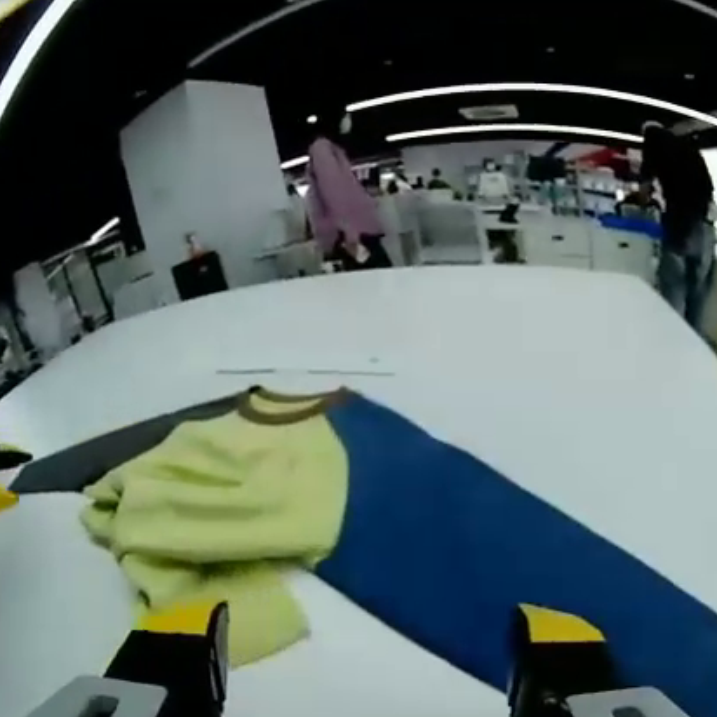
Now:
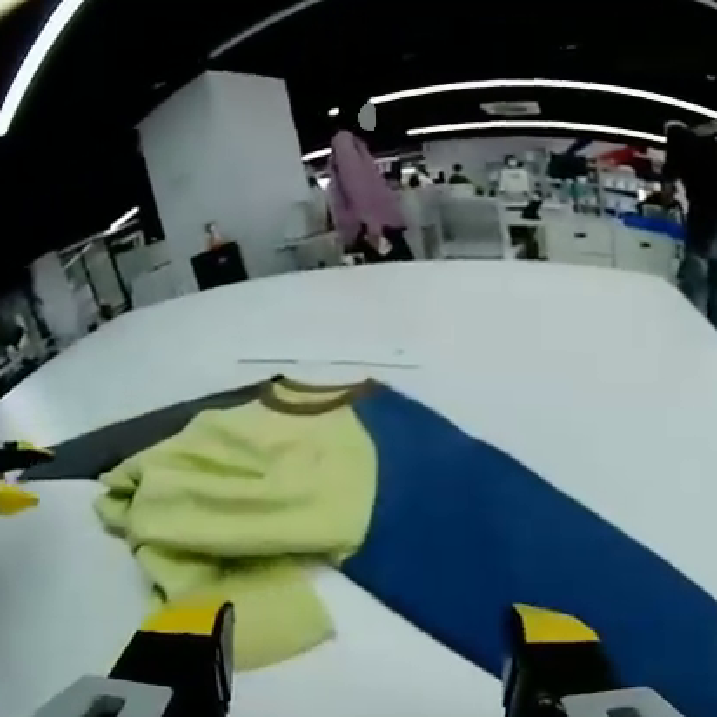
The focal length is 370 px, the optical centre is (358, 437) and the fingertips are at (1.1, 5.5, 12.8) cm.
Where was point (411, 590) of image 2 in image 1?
[385, 591]
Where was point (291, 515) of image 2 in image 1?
[267, 521]
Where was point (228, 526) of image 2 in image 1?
[208, 533]
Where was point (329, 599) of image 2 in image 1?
[304, 601]
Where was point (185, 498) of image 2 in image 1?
[166, 507]
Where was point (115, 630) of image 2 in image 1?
[102, 637]
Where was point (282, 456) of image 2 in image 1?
[259, 465]
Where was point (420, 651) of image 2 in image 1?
[394, 650]
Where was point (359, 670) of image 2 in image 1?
[335, 669]
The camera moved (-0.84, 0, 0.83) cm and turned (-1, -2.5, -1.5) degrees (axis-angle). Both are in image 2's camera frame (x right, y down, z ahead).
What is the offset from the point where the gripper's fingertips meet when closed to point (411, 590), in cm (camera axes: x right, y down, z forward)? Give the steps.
Same point in image 1: (385, 591)
Lens distortion: too large to triangulate
Depth by eye ~ 18.9 cm
Right of the camera ~ 2.9 cm
Down from the camera ~ 8.4 cm
From the fingertips = (right, down, depth) - fingertips = (2.9, 8.4, 18.9) - (1.1, 5.5, 12.8) = (1.8, 2.9, 6.1) cm
Is that point where the fingertips would close? no
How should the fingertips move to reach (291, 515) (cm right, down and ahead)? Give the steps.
Same point in image 1: (267, 521)
Lens distortion: small
With the camera's turn undone = (267, 521) rotated by (1, 2.5, 1.5) degrees = (282, 511)
Shift in x = 282 - 291 = -9 px, too small to triangulate
Depth by eye ~ 23.6 cm
Right of the camera ~ -4.4 cm
Down from the camera ~ 5.1 cm
From the fingertips = (right, down, depth) - fingertips = (-4.4, 5.1, 23.6) - (1.1, 5.5, 12.8) = (-5.5, -0.4, 10.8) cm
Is that point where the fingertips would close? no
